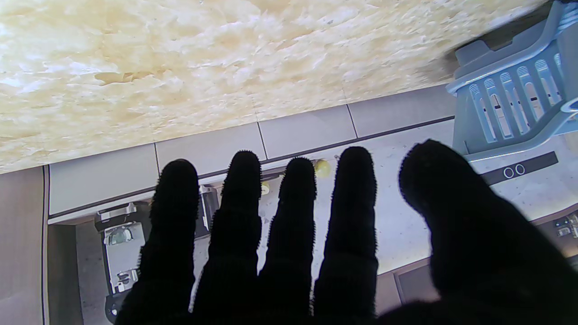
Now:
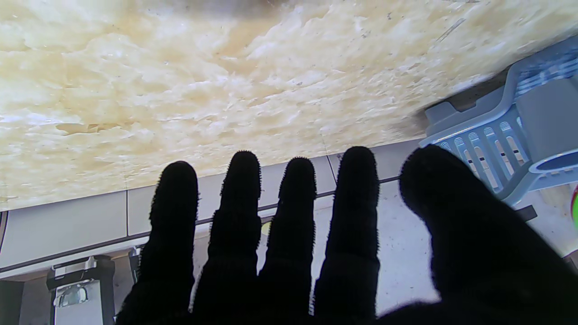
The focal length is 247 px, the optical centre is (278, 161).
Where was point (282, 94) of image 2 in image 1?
[311, 35]
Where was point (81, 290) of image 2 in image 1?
[126, 230]
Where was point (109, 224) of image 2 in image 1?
[141, 174]
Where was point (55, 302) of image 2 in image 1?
[105, 241]
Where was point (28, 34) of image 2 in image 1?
out of view
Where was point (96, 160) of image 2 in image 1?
[129, 112]
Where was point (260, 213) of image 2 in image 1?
[282, 162]
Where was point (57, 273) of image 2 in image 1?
[102, 217]
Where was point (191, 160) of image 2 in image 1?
[216, 110]
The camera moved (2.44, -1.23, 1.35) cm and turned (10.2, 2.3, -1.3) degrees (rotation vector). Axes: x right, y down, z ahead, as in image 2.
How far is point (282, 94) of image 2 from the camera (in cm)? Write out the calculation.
In image 1: (311, 35)
Lens distortion: small
With the camera's turn undone = (311, 35) rotated by (-10.2, -2.3, 1.3) degrees = (301, 87)
Shift in x = 301 − 282 = 19 px
Pixels from centre = 301 − 278 = 23 px
Depth = (focal length × move right − pixels from centre × move ahead) / shift = (247 × 2.44 − 23 × 1.35) / 19 = (602.68 − 31.05) / 19 = 571.63 / 19 = 30.1 cm
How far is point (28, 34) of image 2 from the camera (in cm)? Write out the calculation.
In image 1: out of view, so can't triangulate
Estimated depth ≈ 15.4 cm
